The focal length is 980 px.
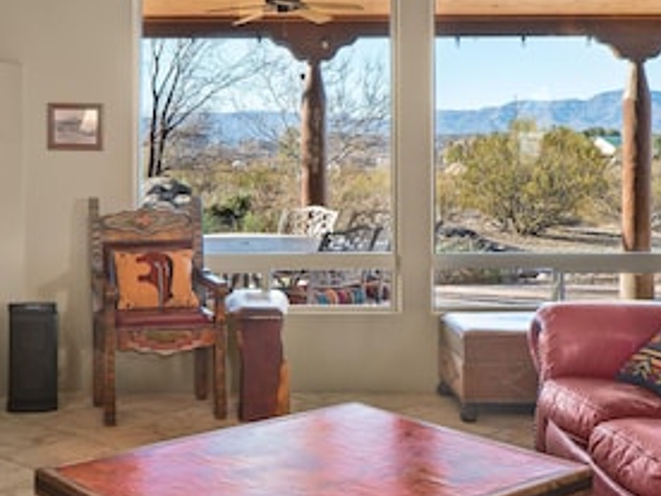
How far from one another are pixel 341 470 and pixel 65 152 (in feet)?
10.8

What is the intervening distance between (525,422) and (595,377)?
1.13 m

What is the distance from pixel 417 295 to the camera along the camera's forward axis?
18.3ft

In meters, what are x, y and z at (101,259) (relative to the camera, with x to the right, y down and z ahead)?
(-1.21, 0.06, 5.05)

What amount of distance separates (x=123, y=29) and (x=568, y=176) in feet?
8.80

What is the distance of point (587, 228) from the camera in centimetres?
580

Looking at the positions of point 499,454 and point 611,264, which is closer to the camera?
point 499,454

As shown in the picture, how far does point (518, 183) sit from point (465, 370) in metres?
1.31

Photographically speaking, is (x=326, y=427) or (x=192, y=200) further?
(x=192, y=200)

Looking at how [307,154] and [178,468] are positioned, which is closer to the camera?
[178,468]

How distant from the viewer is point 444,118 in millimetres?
5658

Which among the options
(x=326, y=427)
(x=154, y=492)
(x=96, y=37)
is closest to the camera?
(x=154, y=492)

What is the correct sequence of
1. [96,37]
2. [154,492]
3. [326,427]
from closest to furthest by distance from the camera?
[154,492] < [326,427] < [96,37]

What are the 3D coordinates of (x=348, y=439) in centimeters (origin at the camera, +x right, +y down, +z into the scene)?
(5, 55, 287)

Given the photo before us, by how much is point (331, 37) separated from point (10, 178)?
6.55ft

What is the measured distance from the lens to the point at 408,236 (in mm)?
5560

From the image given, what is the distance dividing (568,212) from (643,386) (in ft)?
7.40

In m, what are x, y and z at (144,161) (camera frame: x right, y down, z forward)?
(-1.08, -0.50, 5.56)

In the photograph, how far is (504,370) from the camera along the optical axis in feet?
16.4

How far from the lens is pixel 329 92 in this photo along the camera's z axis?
18.7ft

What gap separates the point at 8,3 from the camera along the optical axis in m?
5.20

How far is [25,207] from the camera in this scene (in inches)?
208

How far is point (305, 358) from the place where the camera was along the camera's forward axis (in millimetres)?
5523
